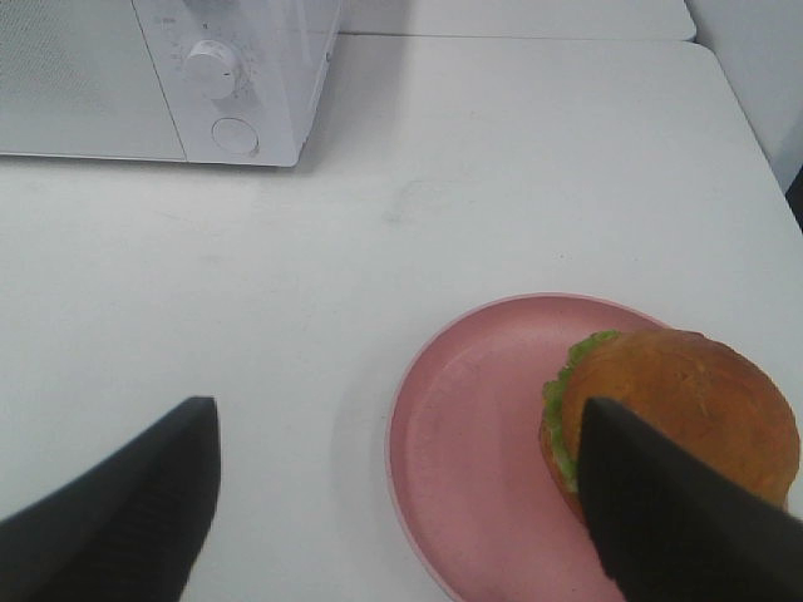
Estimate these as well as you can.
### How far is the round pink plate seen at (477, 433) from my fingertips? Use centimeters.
26 cm.

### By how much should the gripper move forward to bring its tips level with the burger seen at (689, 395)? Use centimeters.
14 cm.

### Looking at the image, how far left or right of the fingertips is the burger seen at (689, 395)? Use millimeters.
Right: 130 mm.

